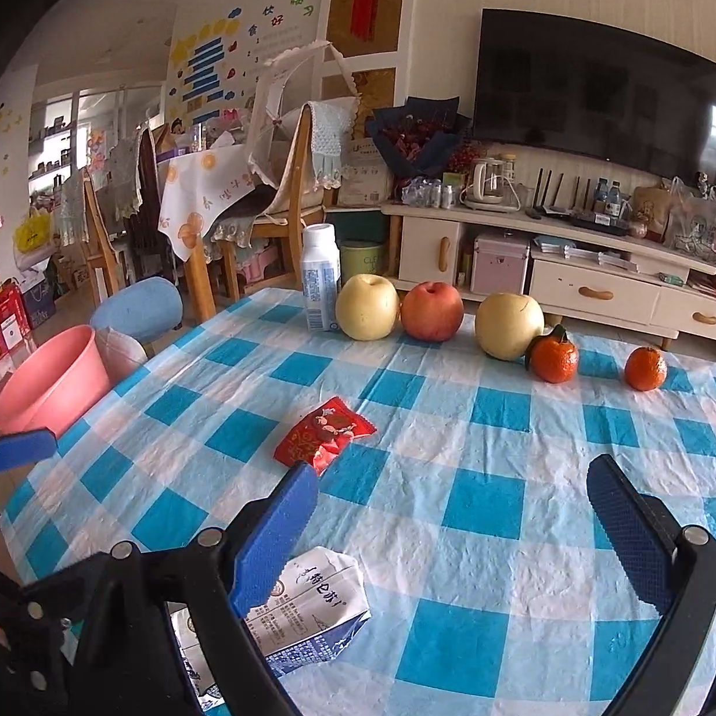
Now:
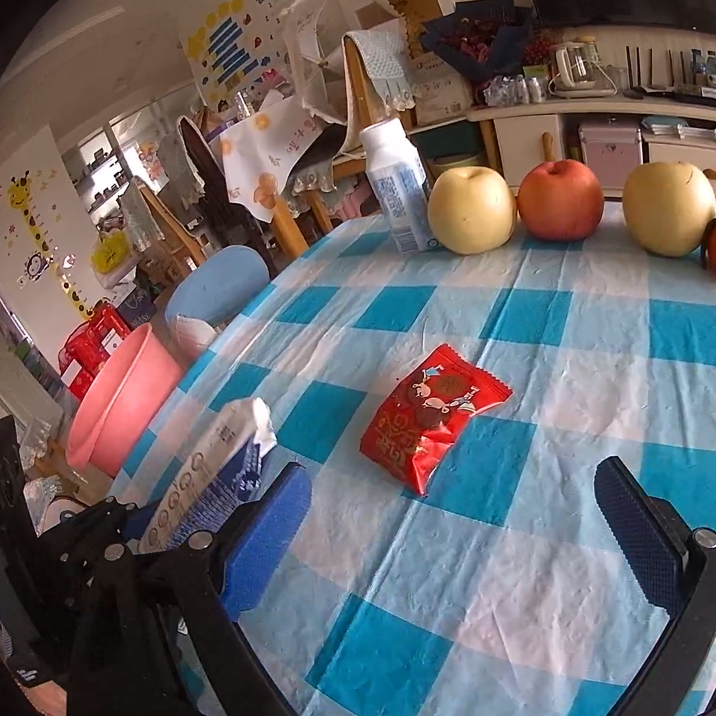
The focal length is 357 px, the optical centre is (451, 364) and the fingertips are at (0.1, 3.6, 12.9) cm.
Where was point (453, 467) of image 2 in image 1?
[336, 471]
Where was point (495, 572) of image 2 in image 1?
[361, 530]
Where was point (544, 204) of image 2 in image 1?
[419, 313]
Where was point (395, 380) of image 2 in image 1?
[299, 416]
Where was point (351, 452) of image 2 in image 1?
[267, 457]
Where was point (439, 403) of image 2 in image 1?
[332, 429]
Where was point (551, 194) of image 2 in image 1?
[425, 307]
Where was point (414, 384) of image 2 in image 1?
[316, 416]
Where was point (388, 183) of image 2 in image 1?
[313, 274]
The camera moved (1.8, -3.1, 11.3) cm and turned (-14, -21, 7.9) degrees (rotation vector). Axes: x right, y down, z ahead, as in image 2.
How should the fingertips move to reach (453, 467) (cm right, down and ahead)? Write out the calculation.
Same point in image 1: (336, 471)
Lens distortion: too large to triangulate
Depth by eye ≈ 17.6 cm
Right of the camera ≈ 0.1 cm
Down from the camera ≈ 5.3 cm
From the fingertips = (right, down, depth) − fingertips = (0.1, 5.3, 17.6) − (0.1, 3.6, 12.9) = (0.0, 1.7, 4.7) cm
Between the fingers? no
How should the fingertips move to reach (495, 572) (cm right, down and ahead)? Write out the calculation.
Same point in image 1: (361, 530)
Lens distortion: noticeable, but triangulation still works here
With the camera's turn undone = (361, 530) rotated by (14, 21, -7.9) degrees = (512, 432)
Parallax in y = 432 − 572 = -140 px
Pixels from centre = 432 − 364 = 68 px
Depth = (focal length × move down − pixels from centre × move ahead) ÷ parallax = (357 × (-3.1) − 68 × 11.3) ÷ (-140) = (-1106.7 − 768.4) ÷ (-140) = -1875.1 ÷ (-140) = 13.4 cm
Right of the camera ≈ 1.9 cm
Down from the camera ≈ 9.0 cm
From the fingertips = (right, down, depth) − fingertips = (1.9, 9.0, 13.4) − (0.1, 3.6, 12.9) = (1.8, 5.4, 0.5) cm
Between the fingers? no
